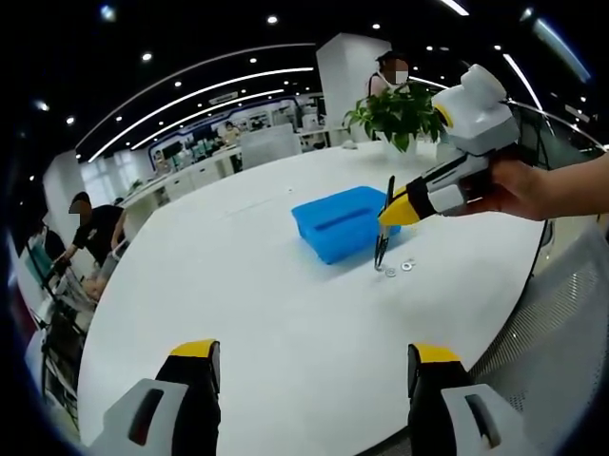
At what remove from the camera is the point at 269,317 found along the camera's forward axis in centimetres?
24.3

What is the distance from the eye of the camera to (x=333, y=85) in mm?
2370

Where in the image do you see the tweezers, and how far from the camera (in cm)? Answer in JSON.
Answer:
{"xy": [383, 228], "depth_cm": 22.5}

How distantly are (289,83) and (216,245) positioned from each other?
17.644ft

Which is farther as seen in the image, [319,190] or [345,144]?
[345,144]

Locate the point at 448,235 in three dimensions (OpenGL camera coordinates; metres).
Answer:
(0.246, 0.016, -0.310)

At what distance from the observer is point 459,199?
0.464 ft

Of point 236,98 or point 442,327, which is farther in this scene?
point 236,98

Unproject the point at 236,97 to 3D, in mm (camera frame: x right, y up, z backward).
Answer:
(-1926, 3619, -3691)

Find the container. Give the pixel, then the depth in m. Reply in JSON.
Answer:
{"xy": [343, 223], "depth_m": 0.386}

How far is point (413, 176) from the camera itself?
561 mm

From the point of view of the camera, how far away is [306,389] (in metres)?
0.16

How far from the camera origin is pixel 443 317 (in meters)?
0.19

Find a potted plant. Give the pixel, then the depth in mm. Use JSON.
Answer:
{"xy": [400, 114], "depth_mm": 498}

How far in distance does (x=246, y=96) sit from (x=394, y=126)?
495.9 cm

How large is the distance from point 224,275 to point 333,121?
324.2 centimetres

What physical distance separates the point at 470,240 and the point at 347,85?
113.88 inches

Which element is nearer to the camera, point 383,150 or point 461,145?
point 461,145

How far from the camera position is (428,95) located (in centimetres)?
47.8

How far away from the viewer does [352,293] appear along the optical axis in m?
0.25
